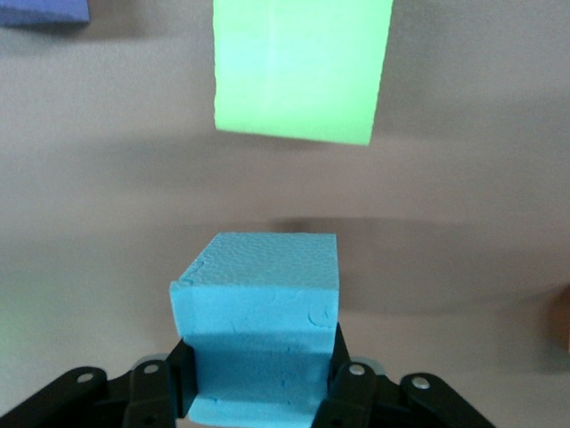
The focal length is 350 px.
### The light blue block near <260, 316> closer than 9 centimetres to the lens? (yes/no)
No

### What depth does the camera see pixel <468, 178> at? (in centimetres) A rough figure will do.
19 centimetres

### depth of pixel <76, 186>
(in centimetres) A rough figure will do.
22 centimetres

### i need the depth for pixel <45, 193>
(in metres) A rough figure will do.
0.22 metres

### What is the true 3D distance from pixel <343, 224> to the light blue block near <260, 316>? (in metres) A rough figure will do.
0.10 metres

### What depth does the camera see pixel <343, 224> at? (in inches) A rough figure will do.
8 inches

